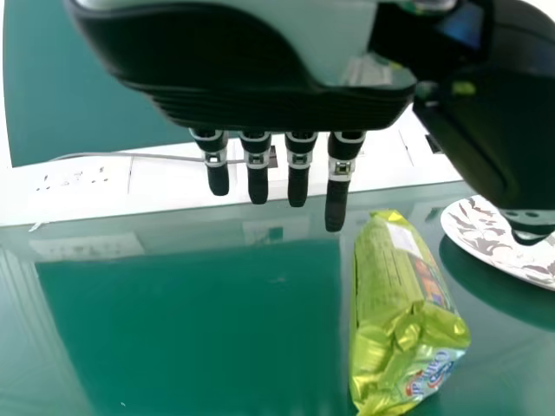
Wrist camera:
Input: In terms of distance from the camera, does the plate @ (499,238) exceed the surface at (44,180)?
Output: No.
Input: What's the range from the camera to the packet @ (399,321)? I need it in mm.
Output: 117 mm.
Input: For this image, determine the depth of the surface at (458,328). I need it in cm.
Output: 11.7 cm.
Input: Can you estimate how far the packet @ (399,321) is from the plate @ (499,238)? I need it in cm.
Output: 22.0 cm.
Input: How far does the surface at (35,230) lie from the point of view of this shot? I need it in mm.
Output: 406 mm.
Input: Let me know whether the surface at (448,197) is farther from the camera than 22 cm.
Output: Yes.
